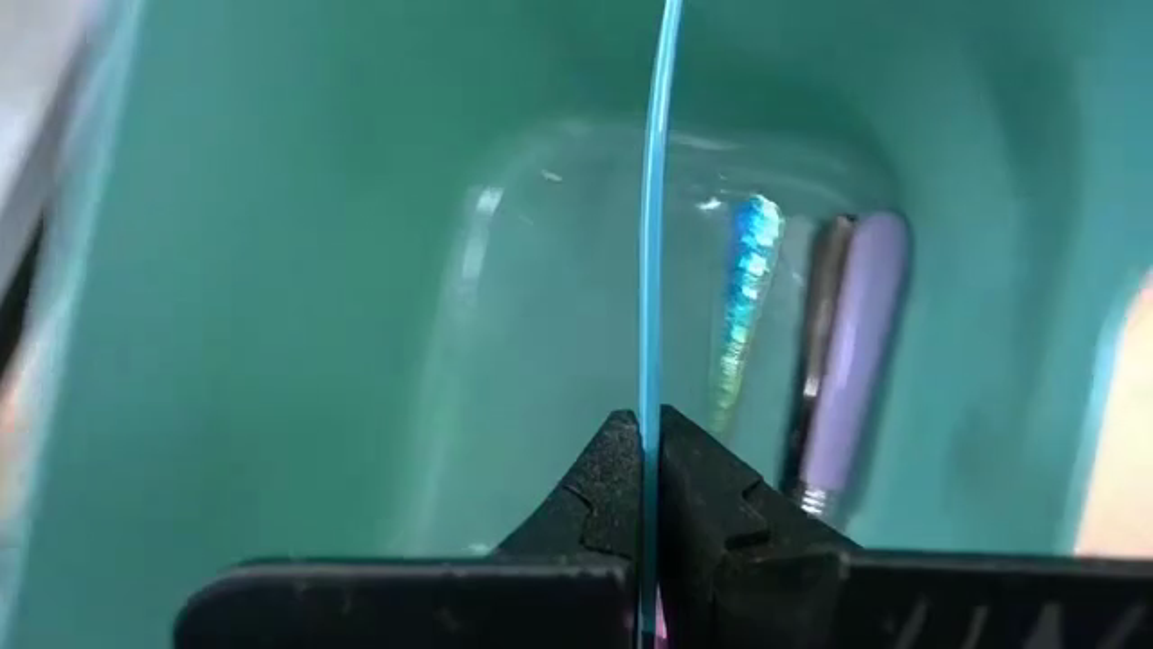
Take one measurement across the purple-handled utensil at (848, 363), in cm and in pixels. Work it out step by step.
Actual size ~ 1.7 cm
Edges: (826, 359), (880, 370)
Size in pixels = sqrt((880 - 826)**2 + (370 - 359)**2) = 55 px
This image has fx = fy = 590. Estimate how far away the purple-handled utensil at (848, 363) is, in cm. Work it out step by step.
Depth = focal length * actual size / size in pixels = 590 * 1.7 / 55 = 18.2 cm
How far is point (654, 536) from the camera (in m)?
0.085
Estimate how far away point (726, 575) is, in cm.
5.9
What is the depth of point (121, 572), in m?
0.123
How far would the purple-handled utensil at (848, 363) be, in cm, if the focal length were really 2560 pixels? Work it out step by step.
Depth = focal length * actual size / size in pixels = 2560 * 1.7 / 55 = 79.1 cm
